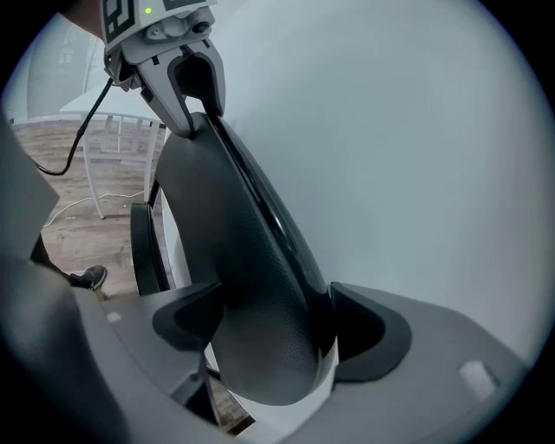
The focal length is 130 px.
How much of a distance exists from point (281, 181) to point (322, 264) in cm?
9.2

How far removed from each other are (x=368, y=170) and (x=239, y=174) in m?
0.099

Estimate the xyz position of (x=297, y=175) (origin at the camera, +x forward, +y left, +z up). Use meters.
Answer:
(0.124, -0.024, 0.044)

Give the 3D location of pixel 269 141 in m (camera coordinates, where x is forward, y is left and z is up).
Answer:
(0.146, 0.006, 0.095)

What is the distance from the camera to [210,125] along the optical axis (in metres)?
0.112

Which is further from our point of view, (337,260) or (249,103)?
(249,103)

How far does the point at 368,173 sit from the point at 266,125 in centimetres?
13.4

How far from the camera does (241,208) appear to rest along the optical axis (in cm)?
9.3

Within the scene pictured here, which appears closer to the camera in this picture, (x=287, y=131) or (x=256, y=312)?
(x=256, y=312)

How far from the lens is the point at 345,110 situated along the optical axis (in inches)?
3.54

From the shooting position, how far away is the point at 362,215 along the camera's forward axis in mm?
90

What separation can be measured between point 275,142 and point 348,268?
150 millimetres

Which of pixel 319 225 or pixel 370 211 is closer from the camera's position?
pixel 370 211

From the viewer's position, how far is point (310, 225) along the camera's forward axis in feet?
0.386

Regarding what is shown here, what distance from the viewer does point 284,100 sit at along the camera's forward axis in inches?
5.13

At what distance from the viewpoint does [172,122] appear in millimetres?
100

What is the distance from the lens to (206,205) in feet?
0.357

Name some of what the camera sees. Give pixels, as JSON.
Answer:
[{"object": "backrest", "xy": [225, 233]}]
